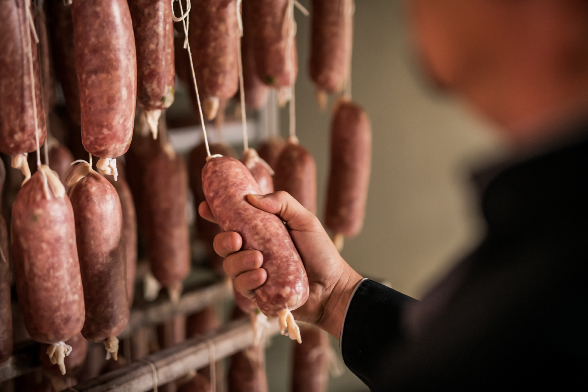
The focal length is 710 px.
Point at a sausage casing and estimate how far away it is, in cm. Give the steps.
Location: (258, 238)
Edge pixels: (215, 158), (299, 340)
Size in the image = sqrt((299 - 215)**2 + (340 - 158)**2) = 200 px
Physical size ~ 18.3 cm
Distance = focal length * physical size / size in the image = 710 * 18.3 / 200 = 65.0 cm
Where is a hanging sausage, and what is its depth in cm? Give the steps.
Location: (48, 263)
Edge pixels: (39, 166), (62, 372)
Size in the image = sqrt((62 - 39)**2 + (372 - 166)**2) = 207 px
Physical size ~ 18.2 cm
Distance = focal length * physical size / size in the image = 710 * 18.2 / 207 = 62.4 cm
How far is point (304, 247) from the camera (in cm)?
73.0
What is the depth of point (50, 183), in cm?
60.9
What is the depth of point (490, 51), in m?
0.460
